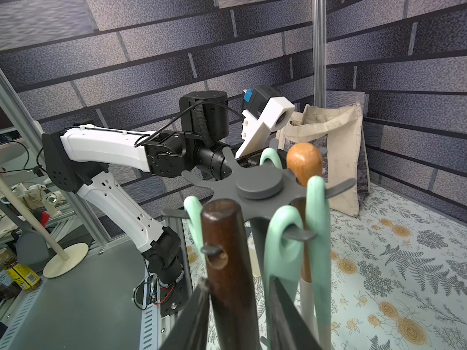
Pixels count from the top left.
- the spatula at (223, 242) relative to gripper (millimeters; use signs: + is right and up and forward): [-6, 30, -3]
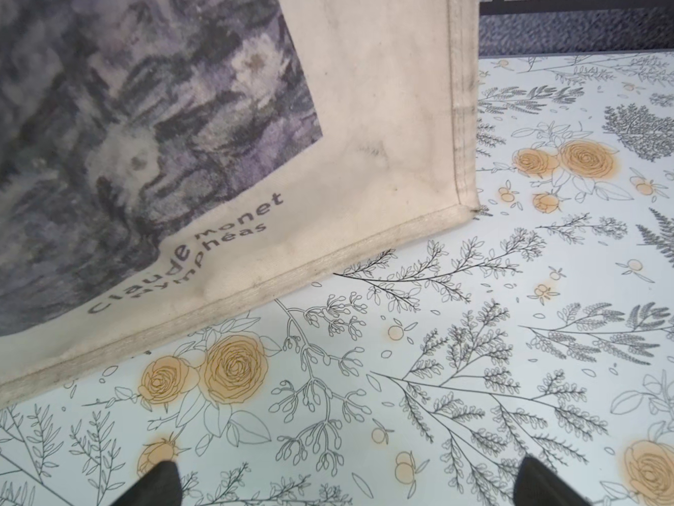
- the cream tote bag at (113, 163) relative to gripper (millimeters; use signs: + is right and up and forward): [-77, 69, 58]
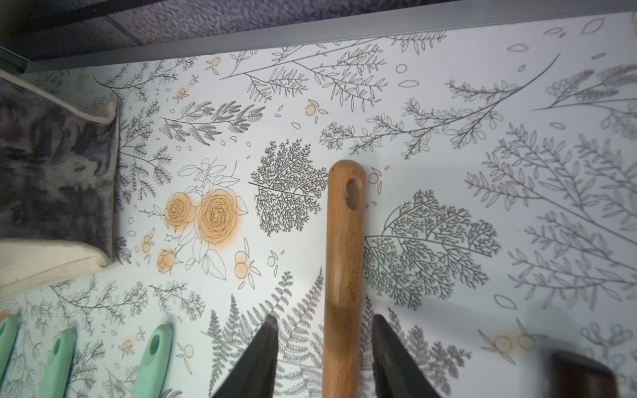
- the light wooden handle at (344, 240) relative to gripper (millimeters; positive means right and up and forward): [11, 20, 31]
